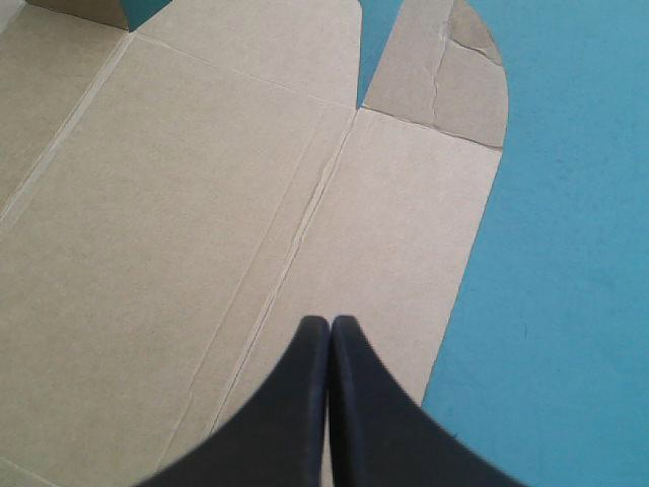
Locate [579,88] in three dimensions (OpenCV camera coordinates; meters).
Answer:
(0.175, -0.090, 0.346)

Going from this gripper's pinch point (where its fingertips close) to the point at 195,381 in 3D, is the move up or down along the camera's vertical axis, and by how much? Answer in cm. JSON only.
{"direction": "down", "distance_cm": 5.5}

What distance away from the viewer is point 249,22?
36.7 cm

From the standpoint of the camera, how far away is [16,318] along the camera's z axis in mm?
284

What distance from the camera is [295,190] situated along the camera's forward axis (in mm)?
314

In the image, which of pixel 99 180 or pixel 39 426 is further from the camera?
pixel 99 180

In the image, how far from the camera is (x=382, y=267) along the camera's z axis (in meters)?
0.296

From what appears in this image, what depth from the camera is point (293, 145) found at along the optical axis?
327 millimetres

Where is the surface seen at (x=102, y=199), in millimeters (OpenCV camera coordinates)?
(-136, -13, 311)

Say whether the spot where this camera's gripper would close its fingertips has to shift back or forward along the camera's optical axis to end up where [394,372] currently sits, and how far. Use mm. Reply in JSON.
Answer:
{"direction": "forward", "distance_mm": 151}

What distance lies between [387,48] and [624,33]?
0.559 ft

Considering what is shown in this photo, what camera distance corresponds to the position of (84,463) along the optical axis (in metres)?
0.254

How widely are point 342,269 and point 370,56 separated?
0.528 feet

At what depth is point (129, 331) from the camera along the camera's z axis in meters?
0.280

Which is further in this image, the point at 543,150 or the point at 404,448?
the point at 543,150

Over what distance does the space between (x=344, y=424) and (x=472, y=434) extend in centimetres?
21.4

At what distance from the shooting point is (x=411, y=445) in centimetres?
6.9

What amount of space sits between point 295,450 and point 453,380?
0.226 m

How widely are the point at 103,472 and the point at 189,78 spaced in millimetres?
243

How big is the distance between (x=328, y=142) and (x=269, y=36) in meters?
0.098

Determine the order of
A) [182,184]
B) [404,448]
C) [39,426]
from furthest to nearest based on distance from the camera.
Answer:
1. [182,184]
2. [39,426]
3. [404,448]

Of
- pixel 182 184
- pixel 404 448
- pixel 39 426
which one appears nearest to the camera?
pixel 404 448

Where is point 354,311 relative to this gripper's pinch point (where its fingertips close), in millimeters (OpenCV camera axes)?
(16, 20, 163)

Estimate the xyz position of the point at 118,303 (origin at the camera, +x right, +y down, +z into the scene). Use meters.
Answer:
(-0.117, 0.048, 0.286)

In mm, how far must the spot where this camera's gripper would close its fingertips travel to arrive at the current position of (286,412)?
45

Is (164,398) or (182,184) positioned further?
(182,184)

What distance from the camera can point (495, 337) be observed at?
0.281 metres
